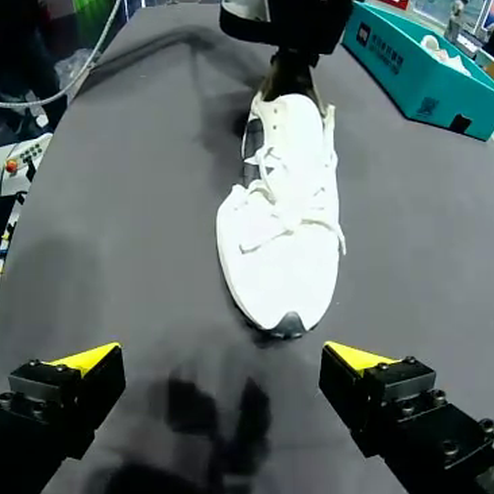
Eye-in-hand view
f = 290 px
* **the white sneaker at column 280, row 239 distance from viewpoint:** 224 mm
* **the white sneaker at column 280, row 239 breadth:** 109 mm
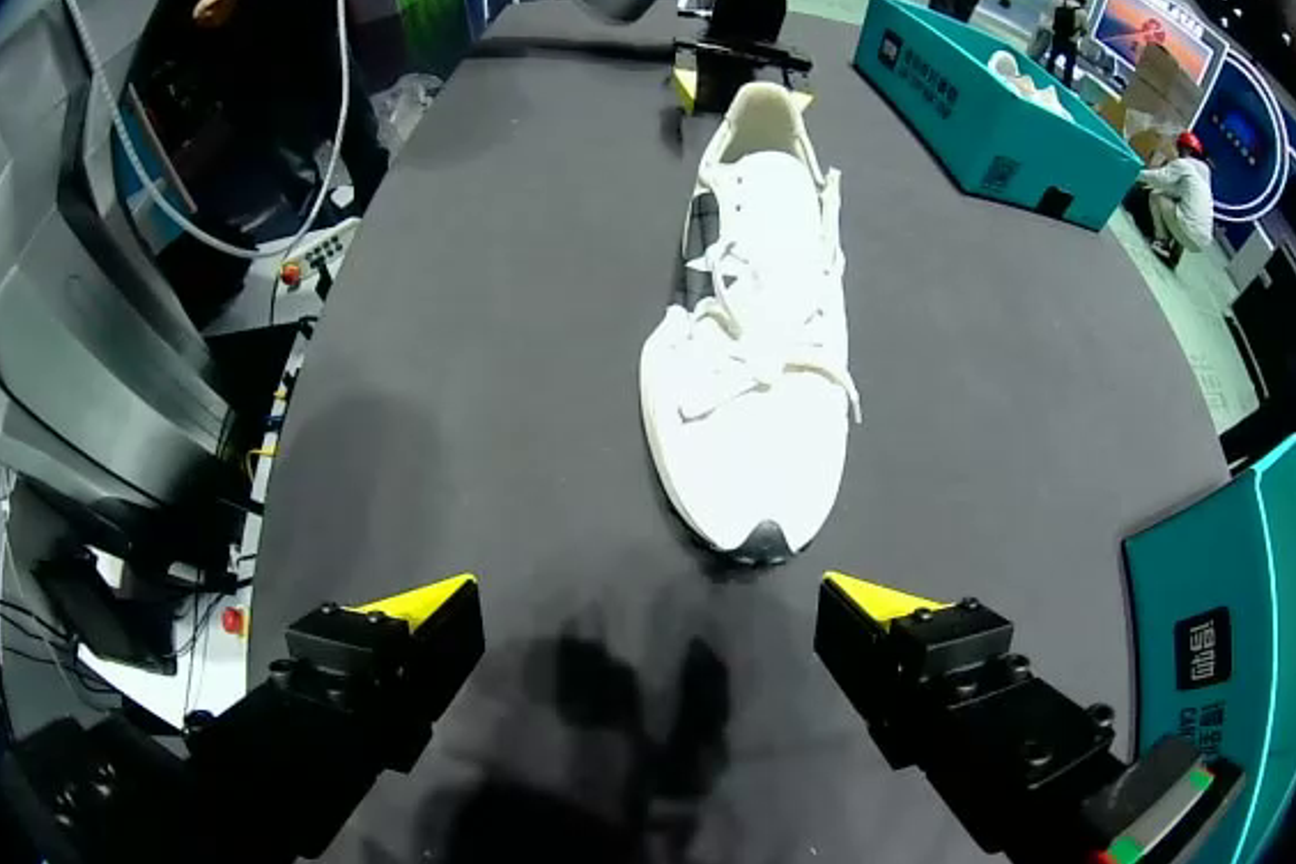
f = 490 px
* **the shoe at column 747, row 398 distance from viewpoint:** 215 mm
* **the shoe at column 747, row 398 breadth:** 101 mm
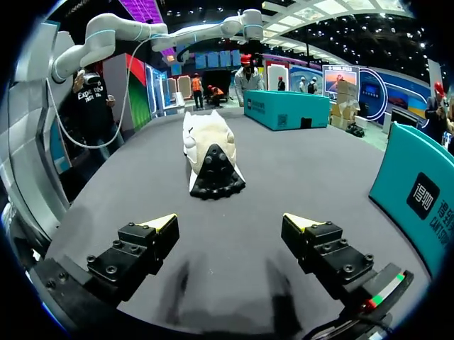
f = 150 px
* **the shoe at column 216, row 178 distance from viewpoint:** 215 mm
